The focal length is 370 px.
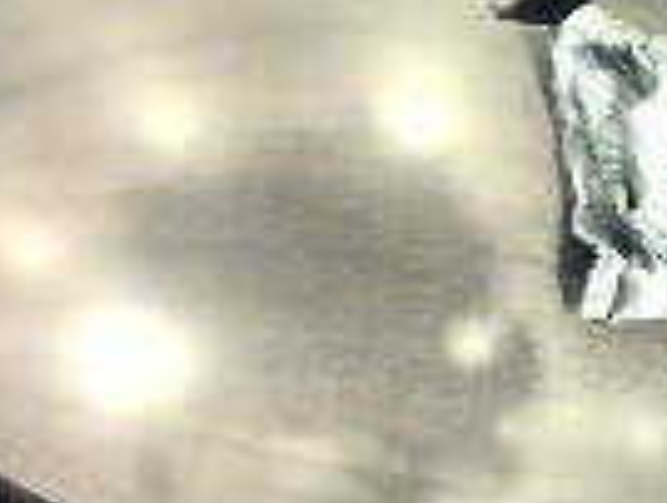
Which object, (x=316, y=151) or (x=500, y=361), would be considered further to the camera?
(x=316, y=151)

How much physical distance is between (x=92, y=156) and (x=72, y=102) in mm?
75

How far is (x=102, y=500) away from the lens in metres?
0.197

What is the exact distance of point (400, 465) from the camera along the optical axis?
210 millimetres

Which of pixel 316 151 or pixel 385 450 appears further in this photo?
pixel 316 151

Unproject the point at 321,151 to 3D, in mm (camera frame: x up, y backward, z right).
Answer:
(67, -264, -6)

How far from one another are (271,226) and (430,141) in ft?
0.396

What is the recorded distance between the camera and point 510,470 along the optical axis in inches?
8.22

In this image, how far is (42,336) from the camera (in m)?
0.234

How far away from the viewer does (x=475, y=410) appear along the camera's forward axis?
0.718 feet

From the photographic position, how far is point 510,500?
20.3cm

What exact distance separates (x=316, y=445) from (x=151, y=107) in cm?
28.4

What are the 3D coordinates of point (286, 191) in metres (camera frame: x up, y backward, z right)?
(0.040, -0.257, -0.030)

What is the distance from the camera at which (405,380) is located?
8.81 inches

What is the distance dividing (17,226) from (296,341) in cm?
27.1

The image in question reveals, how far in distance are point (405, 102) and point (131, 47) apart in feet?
0.778

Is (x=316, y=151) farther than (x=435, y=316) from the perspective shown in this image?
Yes

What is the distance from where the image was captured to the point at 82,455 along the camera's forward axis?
207mm

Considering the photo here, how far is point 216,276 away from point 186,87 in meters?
0.160

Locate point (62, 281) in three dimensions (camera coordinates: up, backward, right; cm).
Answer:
(-1.1, -24.6, -21.0)

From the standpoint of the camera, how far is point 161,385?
223mm
